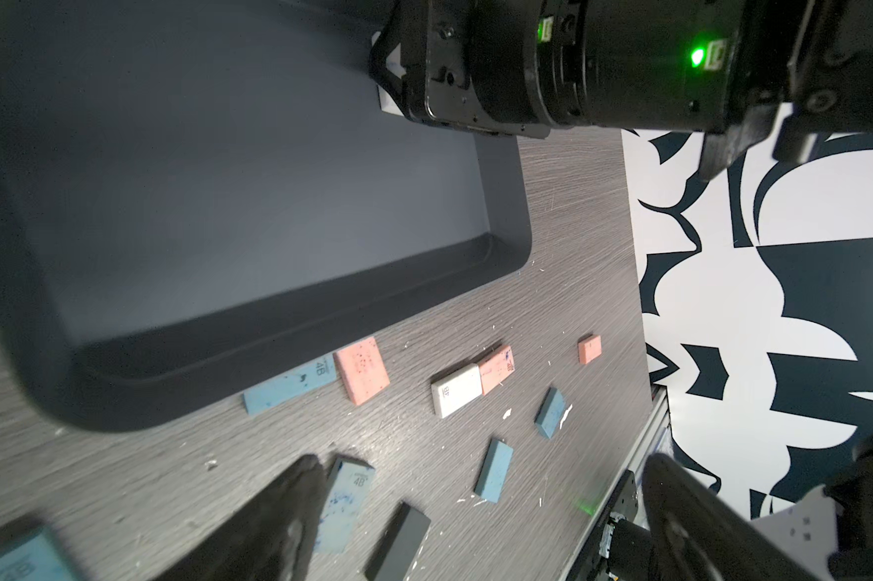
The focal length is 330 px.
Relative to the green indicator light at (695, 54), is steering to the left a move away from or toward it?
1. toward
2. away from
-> 2
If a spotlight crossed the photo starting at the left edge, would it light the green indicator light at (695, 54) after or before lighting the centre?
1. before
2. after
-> 2
